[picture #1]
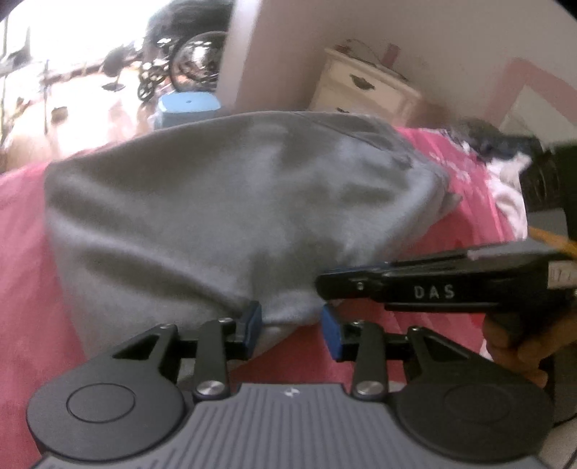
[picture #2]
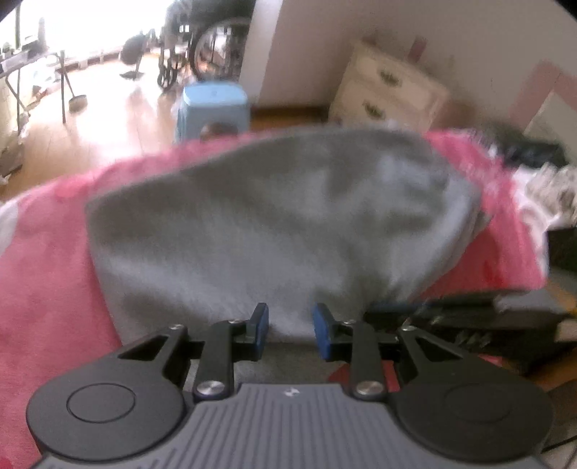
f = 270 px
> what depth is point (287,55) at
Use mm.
1063 mm.
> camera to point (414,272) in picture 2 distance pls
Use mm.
It's 231 mm away.
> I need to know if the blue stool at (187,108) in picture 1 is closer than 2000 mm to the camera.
Yep
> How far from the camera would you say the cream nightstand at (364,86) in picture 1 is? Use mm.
About 1013 mm from the camera.
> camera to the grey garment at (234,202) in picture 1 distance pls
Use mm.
Looks like 208 mm.
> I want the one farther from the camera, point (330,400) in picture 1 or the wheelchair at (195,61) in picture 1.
The wheelchair at (195,61) in picture 1 is the more distant one.
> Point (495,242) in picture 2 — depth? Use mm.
It's roughly 357 mm from the lens.
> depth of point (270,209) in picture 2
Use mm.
Its depth is about 233 mm.
